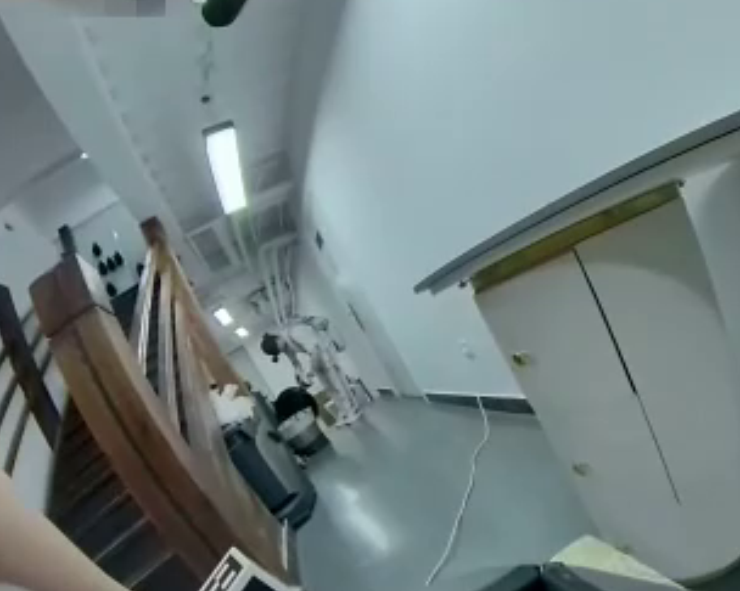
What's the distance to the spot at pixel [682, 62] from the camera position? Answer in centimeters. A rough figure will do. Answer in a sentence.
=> Relative to the camera, the spot at pixel [682, 62] sits at a depth of 54 centimeters.
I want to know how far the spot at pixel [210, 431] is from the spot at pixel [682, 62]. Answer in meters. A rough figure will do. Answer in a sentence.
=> Taking depth into account, the spot at pixel [210, 431] and the spot at pixel [682, 62] are 2.18 meters apart.
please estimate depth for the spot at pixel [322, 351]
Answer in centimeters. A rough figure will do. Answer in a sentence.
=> Along the camera's viewing axis, the spot at pixel [322, 351] is 451 centimeters out.
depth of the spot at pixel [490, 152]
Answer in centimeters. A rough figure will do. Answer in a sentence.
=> The distance between the lens and the spot at pixel [490, 152] is 121 centimeters.
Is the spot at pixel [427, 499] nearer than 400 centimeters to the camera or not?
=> yes
